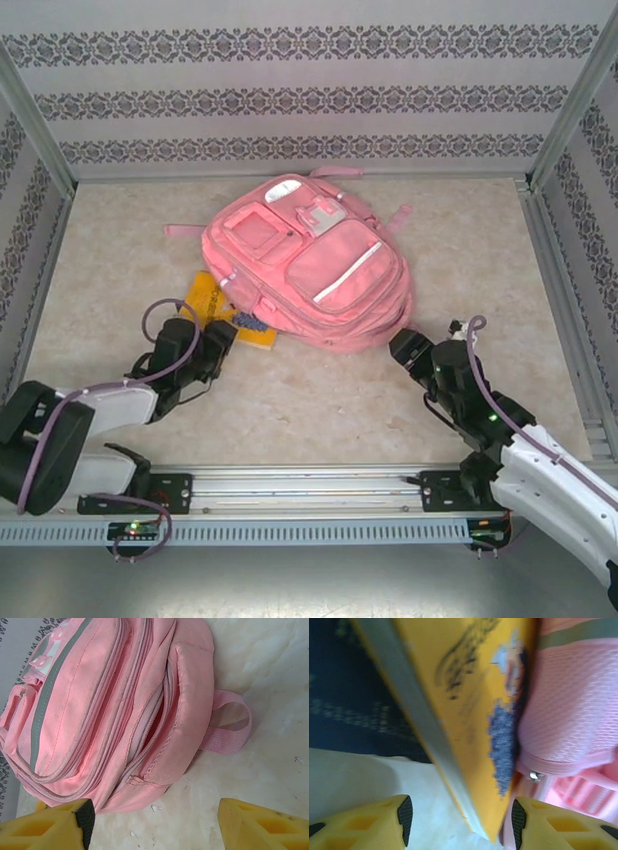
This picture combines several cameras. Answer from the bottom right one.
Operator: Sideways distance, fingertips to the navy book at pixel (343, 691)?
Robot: left: 40 mm
